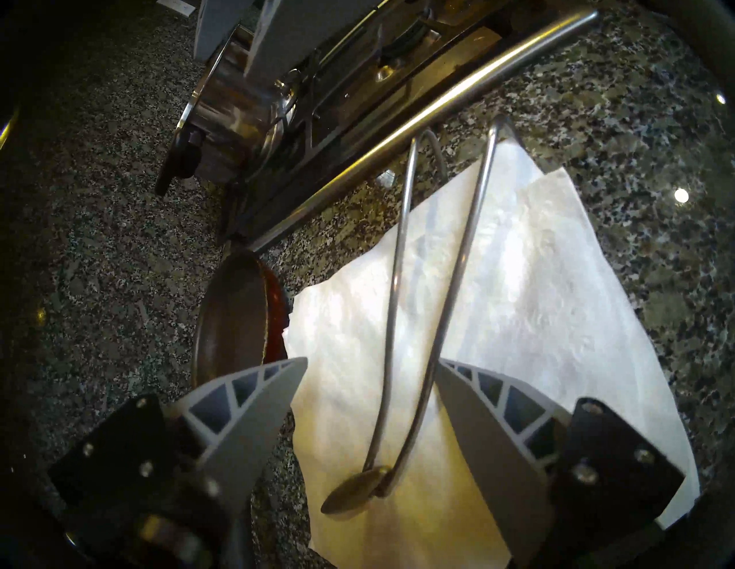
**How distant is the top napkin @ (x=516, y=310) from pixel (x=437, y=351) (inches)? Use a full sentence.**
Measured in 3D, the distance from pixel (x=437, y=351) to the top napkin @ (x=516, y=310) is 1.4 inches.

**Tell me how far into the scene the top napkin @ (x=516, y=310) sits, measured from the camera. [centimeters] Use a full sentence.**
The camera is separated from the top napkin @ (x=516, y=310) by 9.5 centimeters.

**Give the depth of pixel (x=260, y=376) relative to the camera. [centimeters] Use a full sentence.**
From the lens, pixel (x=260, y=376) is about 9.3 centimeters away.

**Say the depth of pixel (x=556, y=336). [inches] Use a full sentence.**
From the viewpoint of this photo, pixel (x=556, y=336) is 3.3 inches away.

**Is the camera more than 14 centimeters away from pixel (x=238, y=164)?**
Yes.

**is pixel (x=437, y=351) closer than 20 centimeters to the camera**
Yes.

